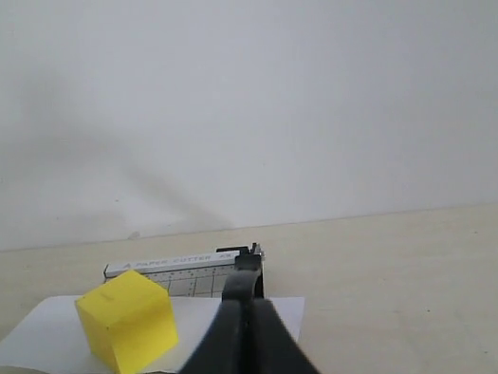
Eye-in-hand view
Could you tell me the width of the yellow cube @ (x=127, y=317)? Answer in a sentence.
The physical width of the yellow cube @ (x=127, y=317) comes out to 4 inches.
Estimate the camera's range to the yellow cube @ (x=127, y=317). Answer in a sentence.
Relative to the camera, the yellow cube @ (x=127, y=317) sits at a depth of 16 inches.
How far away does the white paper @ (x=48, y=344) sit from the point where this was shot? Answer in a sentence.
The white paper @ (x=48, y=344) is at a depth of 19 inches.
